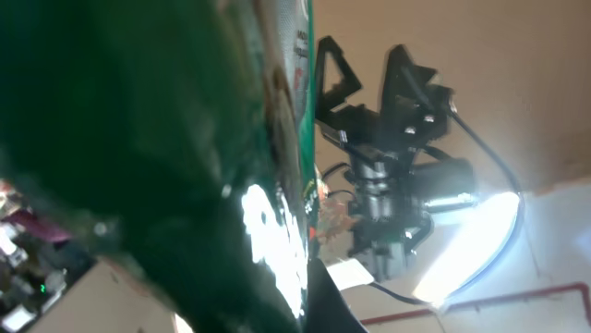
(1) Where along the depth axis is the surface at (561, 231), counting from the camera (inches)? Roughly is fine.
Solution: around 76 in
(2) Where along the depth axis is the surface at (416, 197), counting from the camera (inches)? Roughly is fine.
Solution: around 13 in
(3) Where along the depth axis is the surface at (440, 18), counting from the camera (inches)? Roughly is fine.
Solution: around 25 in
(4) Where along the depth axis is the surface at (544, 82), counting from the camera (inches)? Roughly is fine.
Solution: around 26 in
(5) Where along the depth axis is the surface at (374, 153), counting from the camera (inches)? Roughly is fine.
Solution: around 11 in
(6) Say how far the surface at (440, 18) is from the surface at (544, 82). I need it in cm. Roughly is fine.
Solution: around 28 cm
